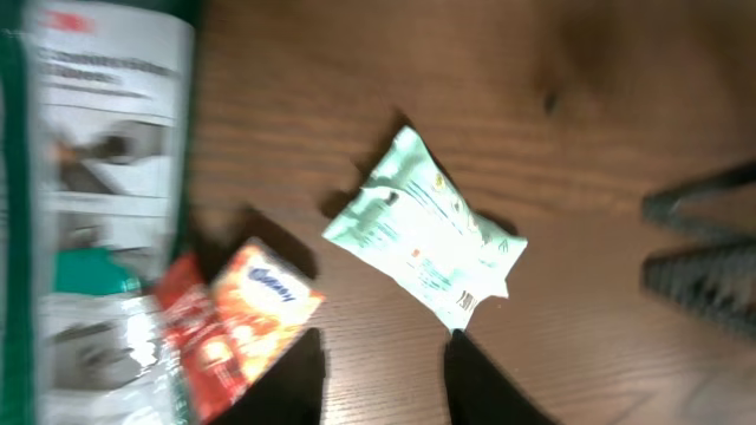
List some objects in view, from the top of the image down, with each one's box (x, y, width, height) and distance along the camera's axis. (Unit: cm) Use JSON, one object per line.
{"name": "white plastic packet", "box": [324, 128, 203, 201], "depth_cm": 22.4}
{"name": "black plastic object", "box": [643, 162, 113, 177], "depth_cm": 13.3}
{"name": "orange snack wrapper", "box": [213, 238, 111, 146], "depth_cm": 20.5}
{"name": "red snack wrapper", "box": [154, 254, 94, 169], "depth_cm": 19.3}
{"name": "white plastic packet", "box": [41, 293, 137, 132], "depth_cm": 18.2}

